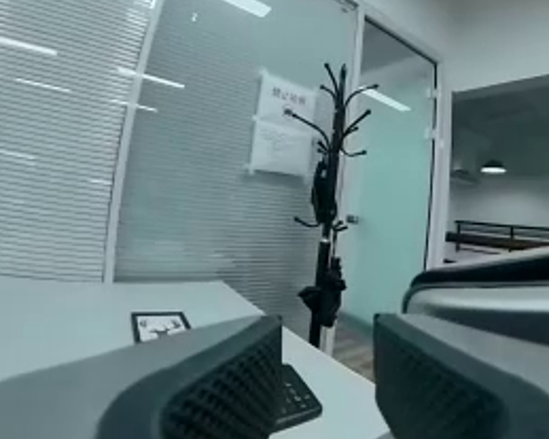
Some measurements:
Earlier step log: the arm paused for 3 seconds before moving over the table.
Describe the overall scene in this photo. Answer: The photo shows an office-like room with a white table in front of a glass wall covered by blinds. A dark stand with curved hooks is near a frosted glass door, and sheets of paper are posted on the glass. Two dark gripper fingers reach in from the bottom of the view.
How much larger is the depth of the point at (x=238, y=92) than that of the point at (x=213, y=435)? Answer: The gap is 126.4 cm.
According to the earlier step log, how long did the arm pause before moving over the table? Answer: The arm paused for 3 seconds.
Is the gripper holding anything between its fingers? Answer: No, the gripper is open and holds nothing between its fingers.
closer to camera: the keyboard @ (x=291, y=399) or the point at (x=191, y=302)? Answer: It's the keyboard @ (x=291, y=399).
What's the distance from my viewpoint to the point at (x=458, y=361)? Answer: Roughly 7.3 cm from the viewpoint.
Give the depth of the coat rack @ (x=331, y=181) relative to the camera. Answer: 130.1 cm, roughly.
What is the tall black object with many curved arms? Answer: A coat rack
